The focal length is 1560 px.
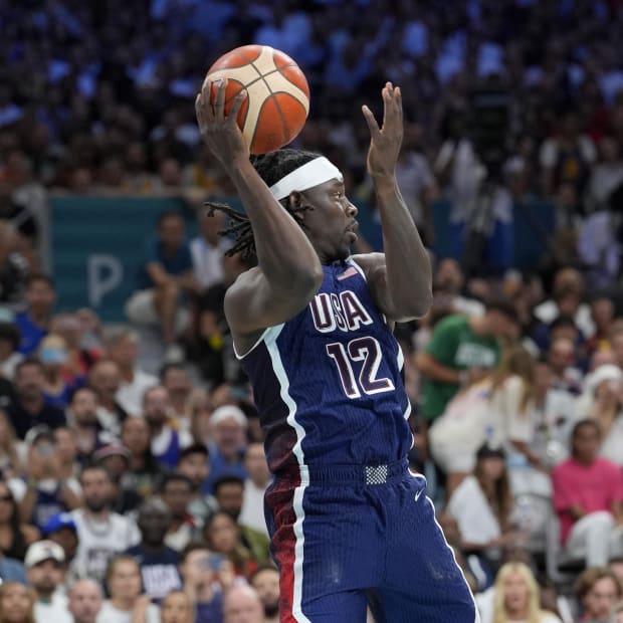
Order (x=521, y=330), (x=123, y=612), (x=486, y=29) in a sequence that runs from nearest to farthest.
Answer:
1. (x=123, y=612)
2. (x=521, y=330)
3. (x=486, y=29)

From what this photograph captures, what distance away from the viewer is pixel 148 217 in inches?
560

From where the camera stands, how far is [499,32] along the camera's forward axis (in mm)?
19688

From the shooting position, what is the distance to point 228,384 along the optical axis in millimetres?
12953

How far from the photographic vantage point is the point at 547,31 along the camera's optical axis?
19.6 m

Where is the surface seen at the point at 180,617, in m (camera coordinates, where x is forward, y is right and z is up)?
(8.92, -0.75, -1.75)

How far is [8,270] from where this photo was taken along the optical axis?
12.7 meters

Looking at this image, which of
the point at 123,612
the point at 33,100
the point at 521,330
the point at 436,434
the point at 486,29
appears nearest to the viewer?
the point at 123,612

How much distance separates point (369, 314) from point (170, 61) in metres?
12.5

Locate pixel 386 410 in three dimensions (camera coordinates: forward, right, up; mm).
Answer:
(5059, 243, -321)

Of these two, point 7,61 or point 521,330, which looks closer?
point 521,330

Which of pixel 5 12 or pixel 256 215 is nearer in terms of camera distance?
pixel 256 215

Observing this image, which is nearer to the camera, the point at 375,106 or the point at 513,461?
the point at 513,461

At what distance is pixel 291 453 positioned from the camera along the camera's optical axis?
16.6 ft

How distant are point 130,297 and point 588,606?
583 cm

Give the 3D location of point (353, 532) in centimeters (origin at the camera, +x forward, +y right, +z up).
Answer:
(497, 13, -70)

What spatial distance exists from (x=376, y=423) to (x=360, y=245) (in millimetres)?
7657

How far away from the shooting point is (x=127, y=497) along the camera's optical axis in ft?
34.0

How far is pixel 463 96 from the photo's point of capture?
678 inches

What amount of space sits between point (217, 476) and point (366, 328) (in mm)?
6012

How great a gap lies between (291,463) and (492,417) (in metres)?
6.41

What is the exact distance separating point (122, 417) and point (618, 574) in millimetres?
3783

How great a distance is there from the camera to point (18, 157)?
46.4 ft
